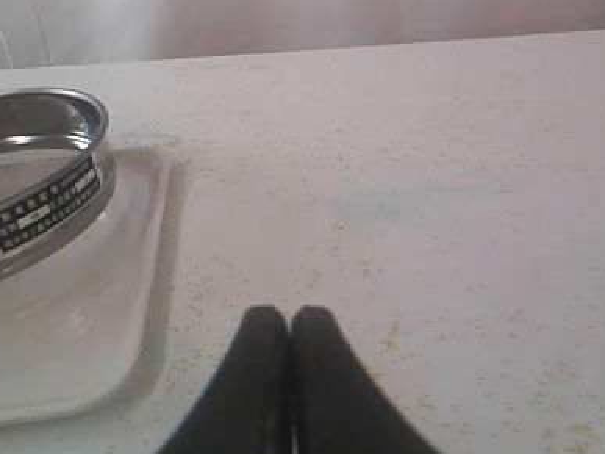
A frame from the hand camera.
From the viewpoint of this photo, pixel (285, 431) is 9.8 centimeters away.
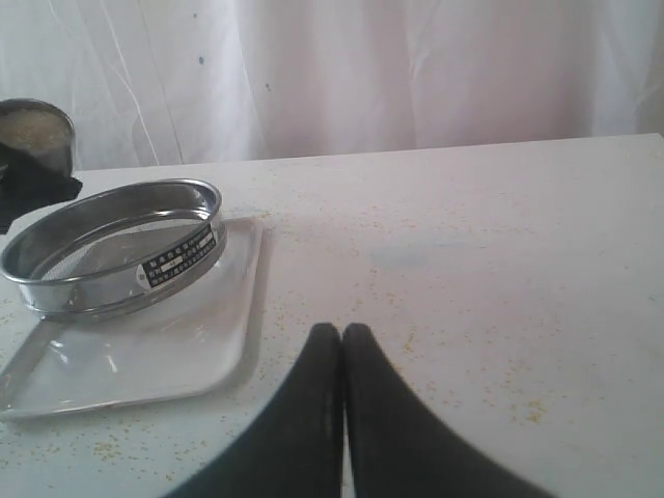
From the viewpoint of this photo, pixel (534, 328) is 38.3 centimeters away.
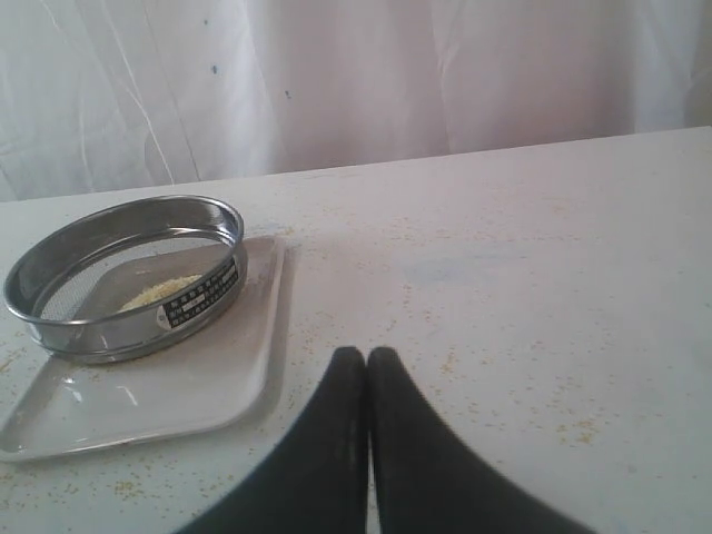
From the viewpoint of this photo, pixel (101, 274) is 56.8 centimeters away.
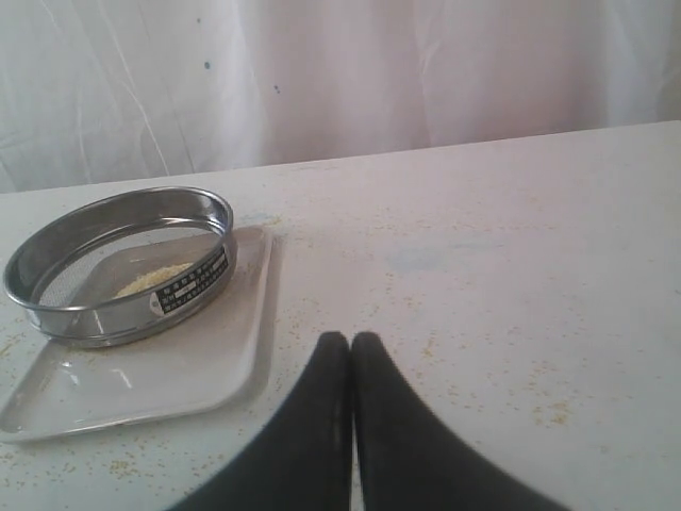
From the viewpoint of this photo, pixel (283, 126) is 80.0 centimeters away.
